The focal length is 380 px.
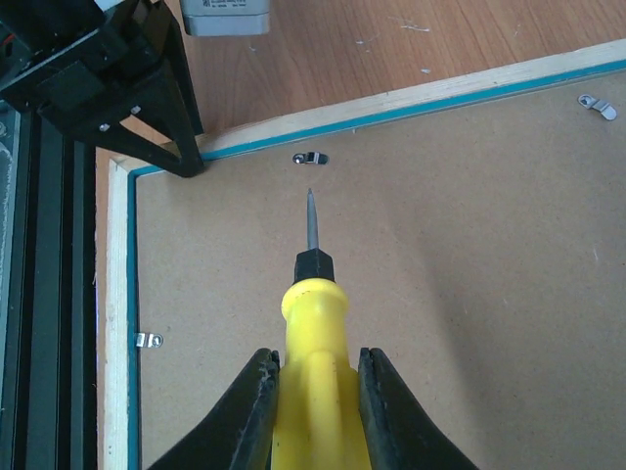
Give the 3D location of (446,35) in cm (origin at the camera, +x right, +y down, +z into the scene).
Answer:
(9.5, -14.0, 27.0)

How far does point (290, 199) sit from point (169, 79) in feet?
0.32

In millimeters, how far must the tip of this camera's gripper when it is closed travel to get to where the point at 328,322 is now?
10

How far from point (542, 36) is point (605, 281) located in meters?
0.17

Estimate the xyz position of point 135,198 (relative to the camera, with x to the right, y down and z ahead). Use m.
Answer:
(-0.124, -0.024, 0.267)

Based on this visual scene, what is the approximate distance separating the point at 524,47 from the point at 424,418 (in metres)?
0.28

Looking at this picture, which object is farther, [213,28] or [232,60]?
[232,60]

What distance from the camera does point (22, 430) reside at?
0.765 feet

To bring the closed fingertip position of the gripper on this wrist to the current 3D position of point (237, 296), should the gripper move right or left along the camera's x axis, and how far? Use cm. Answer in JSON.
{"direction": "left", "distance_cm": 4.8}

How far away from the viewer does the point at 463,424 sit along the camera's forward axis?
197 millimetres

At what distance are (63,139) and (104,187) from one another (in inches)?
2.38

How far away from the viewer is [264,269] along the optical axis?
23.6cm

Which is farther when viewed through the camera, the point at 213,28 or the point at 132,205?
the point at 132,205

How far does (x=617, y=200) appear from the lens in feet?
0.69

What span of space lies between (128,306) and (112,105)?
4.75 inches

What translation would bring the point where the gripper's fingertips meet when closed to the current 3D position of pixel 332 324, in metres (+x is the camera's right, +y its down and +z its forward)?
(0.003, -0.009, 0.002)

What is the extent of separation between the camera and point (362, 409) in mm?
80

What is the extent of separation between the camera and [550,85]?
0.773 ft

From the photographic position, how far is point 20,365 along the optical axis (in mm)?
246

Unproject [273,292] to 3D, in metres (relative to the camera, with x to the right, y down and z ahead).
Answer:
(-0.024, 0.036, 0.231)

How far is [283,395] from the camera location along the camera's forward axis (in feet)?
0.28

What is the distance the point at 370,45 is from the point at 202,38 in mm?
134

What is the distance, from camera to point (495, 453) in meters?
0.19

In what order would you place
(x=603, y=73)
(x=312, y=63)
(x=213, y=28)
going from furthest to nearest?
(x=312, y=63), (x=603, y=73), (x=213, y=28)

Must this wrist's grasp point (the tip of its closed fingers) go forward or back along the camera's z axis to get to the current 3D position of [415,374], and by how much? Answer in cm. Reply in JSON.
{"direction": "forward", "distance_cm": 11.0}

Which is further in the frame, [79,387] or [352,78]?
[352,78]

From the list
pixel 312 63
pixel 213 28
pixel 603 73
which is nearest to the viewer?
pixel 213 28
